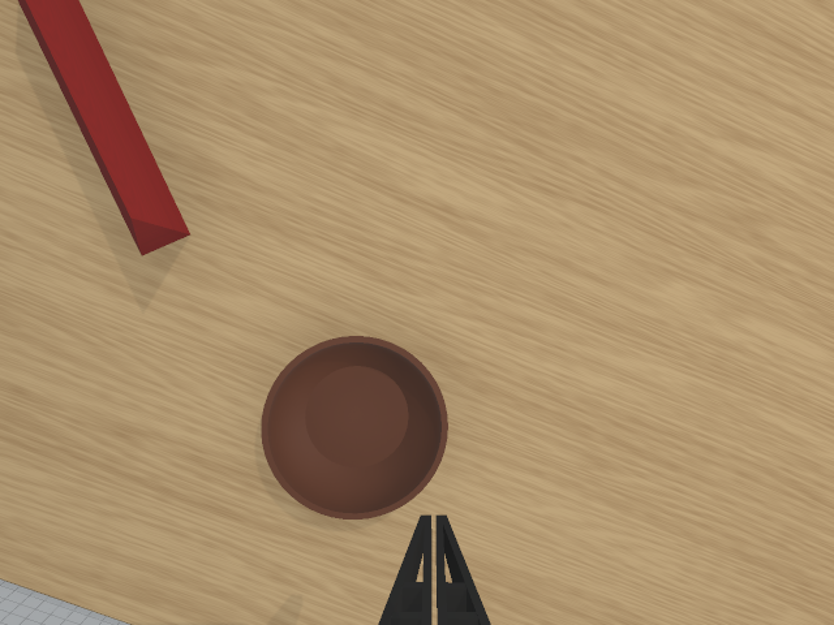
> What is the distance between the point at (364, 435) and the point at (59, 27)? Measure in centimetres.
23.4
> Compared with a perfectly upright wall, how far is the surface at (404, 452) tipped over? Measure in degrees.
47
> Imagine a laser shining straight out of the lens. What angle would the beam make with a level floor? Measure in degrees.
85
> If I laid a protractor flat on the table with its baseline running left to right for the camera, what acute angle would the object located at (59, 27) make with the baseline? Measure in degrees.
66
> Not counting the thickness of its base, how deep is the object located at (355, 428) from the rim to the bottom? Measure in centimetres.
2.5
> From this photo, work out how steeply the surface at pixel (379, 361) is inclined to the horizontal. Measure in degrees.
46
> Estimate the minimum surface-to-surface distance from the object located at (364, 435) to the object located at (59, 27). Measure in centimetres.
8.5
